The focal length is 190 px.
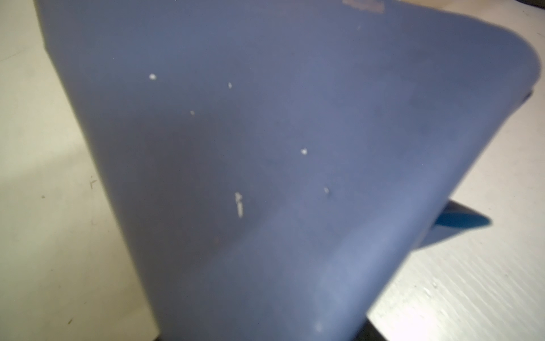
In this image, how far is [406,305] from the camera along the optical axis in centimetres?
10.6

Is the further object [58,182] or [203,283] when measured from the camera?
[58,182]

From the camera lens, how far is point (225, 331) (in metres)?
0.069

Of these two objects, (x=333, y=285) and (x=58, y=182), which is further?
(x=58, y=182)

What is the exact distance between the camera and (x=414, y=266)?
0.375ft

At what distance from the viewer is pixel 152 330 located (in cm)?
9.7

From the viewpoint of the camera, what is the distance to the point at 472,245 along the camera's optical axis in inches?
4.76

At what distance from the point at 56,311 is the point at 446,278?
217mm

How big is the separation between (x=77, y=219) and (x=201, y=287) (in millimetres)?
106

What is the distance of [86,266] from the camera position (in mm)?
108

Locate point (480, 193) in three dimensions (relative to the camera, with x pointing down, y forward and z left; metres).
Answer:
(0.016, 0.135, -0.148)

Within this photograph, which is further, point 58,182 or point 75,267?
point 58,182

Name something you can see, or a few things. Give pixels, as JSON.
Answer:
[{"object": "paper", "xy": [265, 148]}]

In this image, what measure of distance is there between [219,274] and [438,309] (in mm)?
123

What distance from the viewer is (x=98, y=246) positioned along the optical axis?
113 mm

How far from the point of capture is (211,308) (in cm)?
7.2

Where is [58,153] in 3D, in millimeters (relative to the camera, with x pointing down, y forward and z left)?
(-12, 138, 156)

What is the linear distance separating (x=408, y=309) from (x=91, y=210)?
199mm
